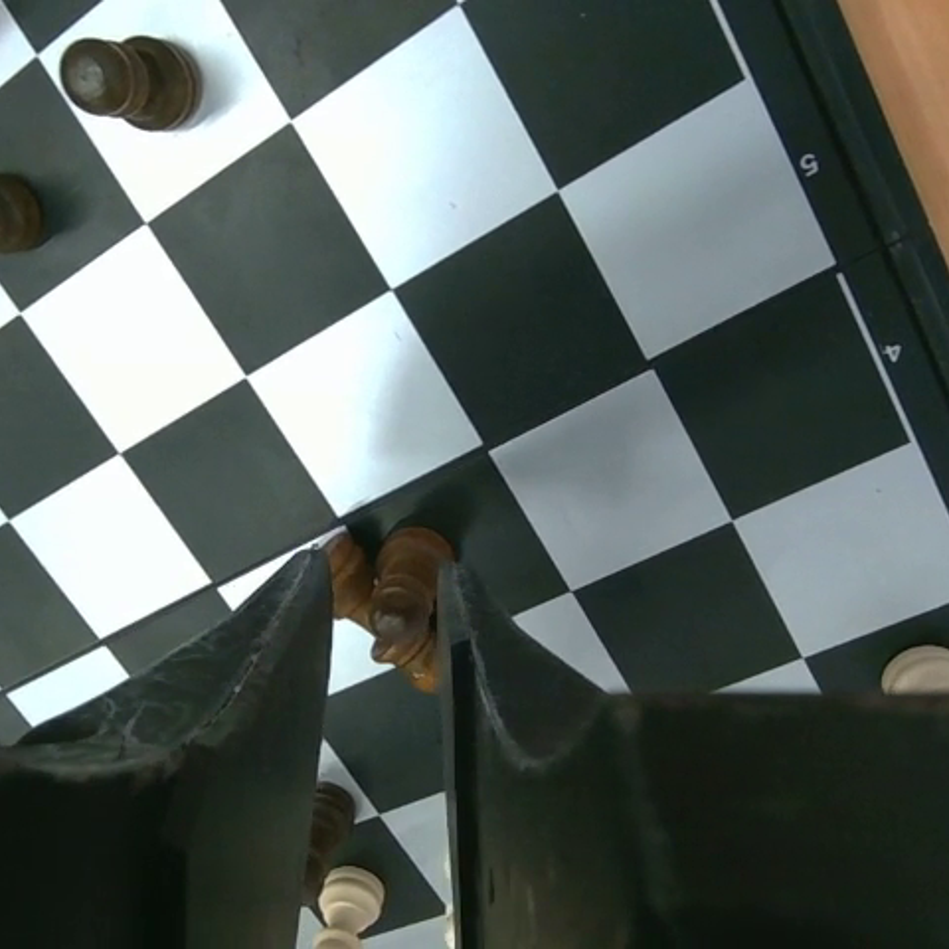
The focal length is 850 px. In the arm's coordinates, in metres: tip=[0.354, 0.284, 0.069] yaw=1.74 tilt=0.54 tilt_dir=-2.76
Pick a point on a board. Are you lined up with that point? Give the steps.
Board: pixel (507, 291)
Where the gripper would land: (406, 505)
Gap right in the image ≈ 0.020 m
Gap up in the image ≈ 0.044 m
Image right, in the arm's axes = (cos(yaw), sin(yaw)) = (cos(1.74), sin(1.74)) = (-0.168, 0.986)
Image up, in the arm's axes = (-sin(yaw), cos(yaw)) = (-0.986, -0.168)
Move = gap right × image right + gap up × image up = 0.020 × (-0.168, 0.986) + 0.044 × (-0.986, -0.168) = (-0.047, 0.012) m
Target = tip + move = (0.354, 0.284) + (-0.047, 0.012) = (0.307, 0.296) m
Distance to move = √((-0.047)² + 0.012²) = 0.049 m
Lined up (within 0.02 m)? 0.049 ≥ 0.02, so no
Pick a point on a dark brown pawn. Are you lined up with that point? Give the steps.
Dark brown pawn: pixel (129, 80)
Where the gripper would land: (406, 505)
Gap right in the image ≈ -0.040 m
Gap up in the image ≈ 0.081 m
Image right, in the arm's axes = (cos(yaw), sin(yaw)) = (cos(1.74), sin(1.74)) = (-0.168, 0.986)
Image up, in the arm's axes = (-sin(yaw), cos(yaw)) = (-0.986, -0.168)
Move = gap right × image right + gap up × image up = -0.040 × (-0.168, 0.986) + 0.081 × (-0.986, -0.168) = (-0.073, -0.053) m
Target = tip + move = (0.354, 0.284) + (-0.073, -0.053) = (0.281, 0.231) m
Distance to move = √((-0.073)² + (-0.053)²) = 0.090 m
Lined up (within 0.02 m)? 0.090 ≥ 0.02, so no
